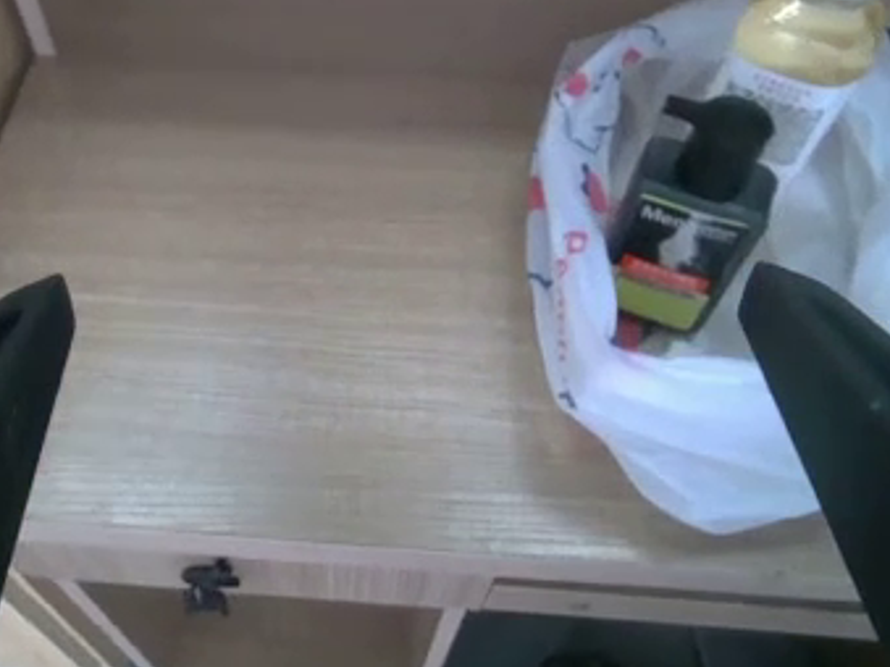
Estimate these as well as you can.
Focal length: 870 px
The real-world distance between the bottle at pixel (x=694, y=211) and the bag at pixel (x=681, y=413) is approximately 101 millimeters.
The estimated depth of the bag from the camera is 362 millimeters.
The real width of the bottle at pixel (x=694, y=211) is roughly 64 millimeters.
